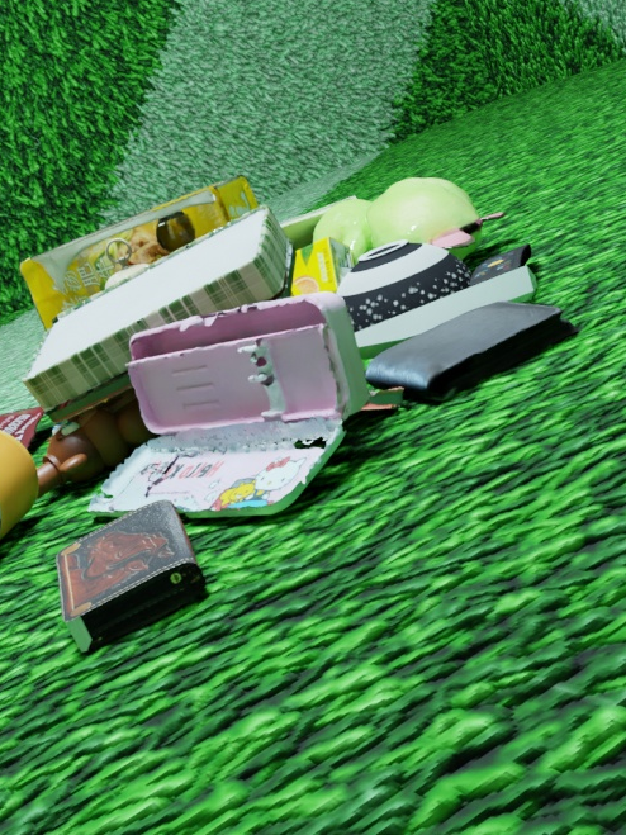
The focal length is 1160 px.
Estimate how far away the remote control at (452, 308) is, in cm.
83.0
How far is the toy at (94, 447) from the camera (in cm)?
86.9
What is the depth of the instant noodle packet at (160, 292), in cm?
101.6
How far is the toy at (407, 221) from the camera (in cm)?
113.1
